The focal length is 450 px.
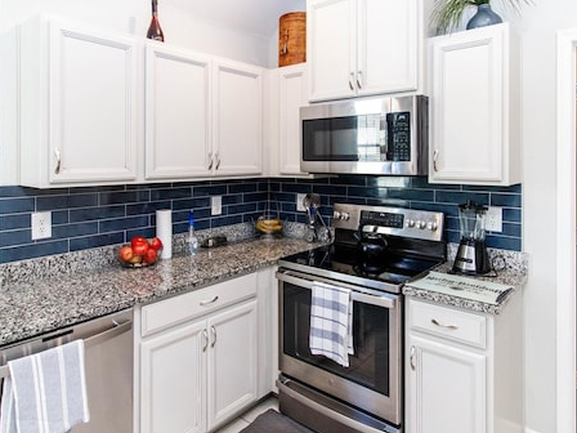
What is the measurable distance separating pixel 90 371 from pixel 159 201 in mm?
1216

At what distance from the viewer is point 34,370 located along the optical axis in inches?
58.6

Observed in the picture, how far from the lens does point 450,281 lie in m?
2.03

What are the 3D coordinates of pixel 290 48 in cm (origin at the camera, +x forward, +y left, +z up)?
(289, -1, 106)

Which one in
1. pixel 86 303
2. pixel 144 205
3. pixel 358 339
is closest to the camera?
pixel 86 303

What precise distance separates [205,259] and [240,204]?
30.9 inches

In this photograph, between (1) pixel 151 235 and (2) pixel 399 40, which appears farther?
(1) pixel 151 235

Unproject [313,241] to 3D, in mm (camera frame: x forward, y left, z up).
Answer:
(3050, -171, -172)

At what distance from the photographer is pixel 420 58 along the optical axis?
217 cm

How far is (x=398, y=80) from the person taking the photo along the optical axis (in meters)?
2.24

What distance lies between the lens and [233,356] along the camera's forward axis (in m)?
2.35

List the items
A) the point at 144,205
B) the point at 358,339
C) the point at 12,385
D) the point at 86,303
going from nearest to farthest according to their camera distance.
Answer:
the point at 12,385, the point at 86,303, the point at 358,339, the point at 144,205

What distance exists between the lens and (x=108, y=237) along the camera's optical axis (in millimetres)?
2461

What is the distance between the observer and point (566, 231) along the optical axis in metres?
2.09

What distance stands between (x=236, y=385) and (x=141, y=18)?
2.06 m

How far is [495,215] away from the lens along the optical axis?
230 centimetres

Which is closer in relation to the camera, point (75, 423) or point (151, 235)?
point (75, 423)

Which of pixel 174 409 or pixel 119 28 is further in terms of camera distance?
pixel 119 28

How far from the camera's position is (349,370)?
218 centimetres

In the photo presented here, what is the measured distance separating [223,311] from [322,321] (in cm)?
50

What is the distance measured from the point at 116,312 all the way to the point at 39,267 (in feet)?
2.14

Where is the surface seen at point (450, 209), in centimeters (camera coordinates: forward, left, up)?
(245, -88, 4)

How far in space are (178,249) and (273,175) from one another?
2.51 ft
